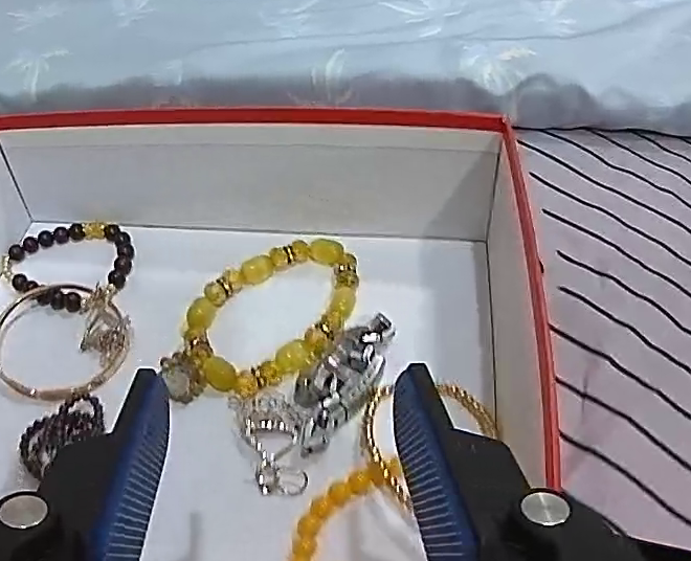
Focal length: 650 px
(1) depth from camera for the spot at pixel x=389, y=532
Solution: 0.199 metres
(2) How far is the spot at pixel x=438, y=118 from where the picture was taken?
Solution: 0.243 metres
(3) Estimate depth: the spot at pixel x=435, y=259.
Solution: 0.279 metres
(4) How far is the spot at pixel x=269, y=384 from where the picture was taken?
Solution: 0.237 metres
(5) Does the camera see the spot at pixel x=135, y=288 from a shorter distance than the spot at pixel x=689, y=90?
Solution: yes
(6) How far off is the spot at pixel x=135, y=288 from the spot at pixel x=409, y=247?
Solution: 0.121 metres
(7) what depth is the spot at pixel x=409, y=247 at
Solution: 0.283 metres
